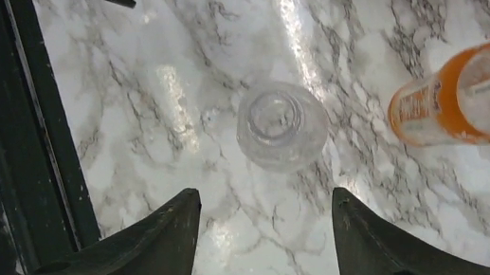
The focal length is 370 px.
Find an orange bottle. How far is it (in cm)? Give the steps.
Position in the image: (489, 96)
Edge pixels: (483, 45), (486, 143)
Apparent span = sqrt((486 - 483)^2 + (143 - 45)^2) = 98 px
Actual span: about 5.8 cm
Depth = focal length * actual span / apparent span = 370 * 5.8 / 98 = 21.9 cm
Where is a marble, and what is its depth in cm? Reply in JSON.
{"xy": [246, 1], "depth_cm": 39.9}
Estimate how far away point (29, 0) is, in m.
0.416
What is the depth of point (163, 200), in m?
0.407
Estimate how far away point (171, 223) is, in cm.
11.0
